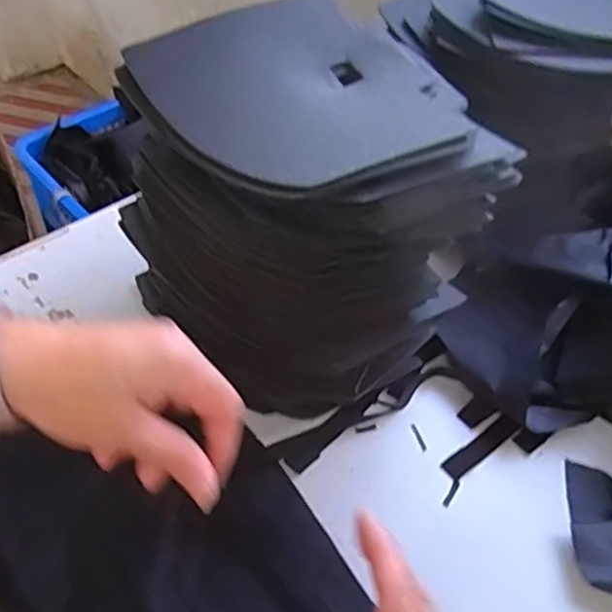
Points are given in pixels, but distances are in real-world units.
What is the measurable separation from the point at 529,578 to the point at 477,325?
23.3cm

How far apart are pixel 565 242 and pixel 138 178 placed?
0.423 meters

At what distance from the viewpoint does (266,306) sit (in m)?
0.507

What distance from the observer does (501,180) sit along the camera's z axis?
0.436 m

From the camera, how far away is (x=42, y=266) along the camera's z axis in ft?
2.214

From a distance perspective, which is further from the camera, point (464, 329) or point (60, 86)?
point (60, 86)

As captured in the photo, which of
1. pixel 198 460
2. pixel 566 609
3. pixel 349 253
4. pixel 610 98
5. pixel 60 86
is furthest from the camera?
pixel 60 86

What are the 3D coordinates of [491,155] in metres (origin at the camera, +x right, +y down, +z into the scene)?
(0.123, -0.100, 0.419)

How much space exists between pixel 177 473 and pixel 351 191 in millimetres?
195

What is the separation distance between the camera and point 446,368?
24.61 inches

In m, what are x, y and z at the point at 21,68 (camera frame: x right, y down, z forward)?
(-0.908, -0.759, 2.008)

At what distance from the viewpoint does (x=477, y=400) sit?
0.608m

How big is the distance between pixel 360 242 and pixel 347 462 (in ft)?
0.735

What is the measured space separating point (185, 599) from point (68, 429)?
0.220m

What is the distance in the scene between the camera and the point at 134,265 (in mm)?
696

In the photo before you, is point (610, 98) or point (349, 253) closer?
point (349, 253)

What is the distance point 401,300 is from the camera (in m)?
0.498

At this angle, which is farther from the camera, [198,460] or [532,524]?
[532,524]

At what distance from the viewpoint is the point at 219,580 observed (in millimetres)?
465

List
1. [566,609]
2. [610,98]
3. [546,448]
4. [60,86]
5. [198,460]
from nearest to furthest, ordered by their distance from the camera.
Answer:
[198,460]
[566,609]
[546,448]
[610,98]
[60,86]

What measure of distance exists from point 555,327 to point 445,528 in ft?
0.720

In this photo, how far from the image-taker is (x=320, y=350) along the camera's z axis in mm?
510

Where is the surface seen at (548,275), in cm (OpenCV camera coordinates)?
(23.8, -3.0, 62.0)
